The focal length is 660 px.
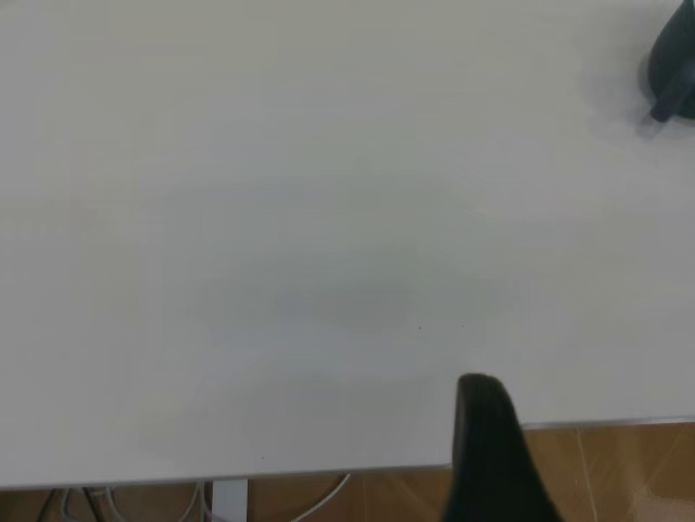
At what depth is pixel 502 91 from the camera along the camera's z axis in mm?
578

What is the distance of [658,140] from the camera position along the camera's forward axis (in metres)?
0.556

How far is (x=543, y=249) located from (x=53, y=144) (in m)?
0.403

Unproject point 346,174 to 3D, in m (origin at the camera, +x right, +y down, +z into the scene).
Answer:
(-0.006, -0.077, 0.540)

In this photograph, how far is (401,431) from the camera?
0.446 m

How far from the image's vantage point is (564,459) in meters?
1.237

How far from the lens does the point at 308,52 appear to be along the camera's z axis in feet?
1.962

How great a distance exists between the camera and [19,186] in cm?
53.3

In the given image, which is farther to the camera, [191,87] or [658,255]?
[191,87]

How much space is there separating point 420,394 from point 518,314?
3.72 inches

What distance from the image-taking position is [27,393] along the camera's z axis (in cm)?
45.9

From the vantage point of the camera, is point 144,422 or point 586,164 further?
point 586,164

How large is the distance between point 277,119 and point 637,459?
1016 millimetres

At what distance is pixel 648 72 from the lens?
56.7 centimetres

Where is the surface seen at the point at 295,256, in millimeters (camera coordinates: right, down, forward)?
(-45, -10, 506)

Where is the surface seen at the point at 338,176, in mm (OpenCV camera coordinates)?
(-13, -75, 538)

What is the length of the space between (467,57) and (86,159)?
0.337 metres

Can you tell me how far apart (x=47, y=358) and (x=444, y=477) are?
86.9 cm

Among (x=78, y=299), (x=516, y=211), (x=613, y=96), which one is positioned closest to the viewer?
(x=78, y=299)

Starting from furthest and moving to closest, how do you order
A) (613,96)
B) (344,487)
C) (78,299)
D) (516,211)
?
(344,487) → (613,96) → (516,211) → (78,299)

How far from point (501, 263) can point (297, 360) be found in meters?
0.170

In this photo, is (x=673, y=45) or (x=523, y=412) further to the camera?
(x=673, y=45)

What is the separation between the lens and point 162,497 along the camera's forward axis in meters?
1.179
